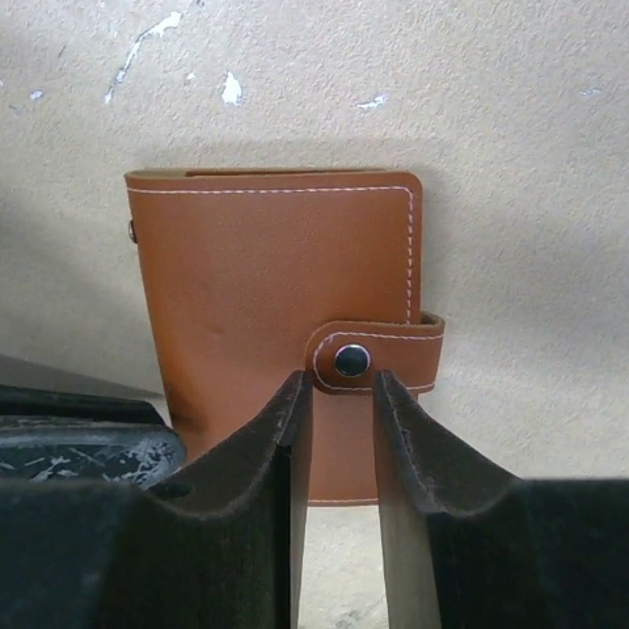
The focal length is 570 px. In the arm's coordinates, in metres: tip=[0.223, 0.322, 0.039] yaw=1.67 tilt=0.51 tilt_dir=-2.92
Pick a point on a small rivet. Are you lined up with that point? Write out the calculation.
Small rivet: at (350, 359)
Where the gripper would land: (345, 359)
Error right in the picture ≈ 0.001 m
Error up in the picture ≈ 0.000 m
Picture right, in the arm's axes = (cos(yaw), sin(yaw)) = (cos(1.67), sin(1.67)) = (-0.099, 0.995)
Picture up, in the arm's axes = (-sin(yaw), cos(yaw)) = (-0.995, -0.099)
Move = error right * picture right + error up * picture up = 0.001 * (-0.099, 0.995) + 0.000 * (-0.995, -0.099) = (0.000, 0.001) m
Goal = tip + move = (0.223, 0.322) + (0.000, 0.001) = (0.223, 0.323) m
Distance to move = sqrt(0.000^2 + 0.001^2) = 0.001 m
Lined up (within 0.02 m)? 0.001 < 0.02, so yes
